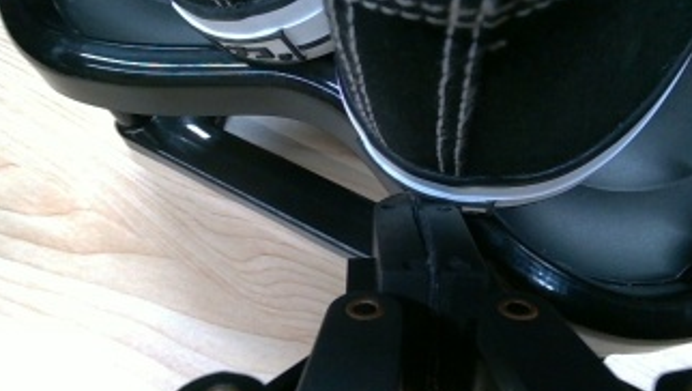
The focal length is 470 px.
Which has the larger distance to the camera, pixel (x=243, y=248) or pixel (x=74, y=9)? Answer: pixel (x=243, y=248)
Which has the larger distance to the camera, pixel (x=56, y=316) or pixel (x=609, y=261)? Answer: pixel (x=56, y=316)
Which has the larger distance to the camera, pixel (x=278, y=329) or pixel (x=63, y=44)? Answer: pixel (x=278, y=329)
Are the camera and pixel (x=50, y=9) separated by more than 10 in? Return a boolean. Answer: False
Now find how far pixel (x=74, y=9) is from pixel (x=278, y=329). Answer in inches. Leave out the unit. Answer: 6.1
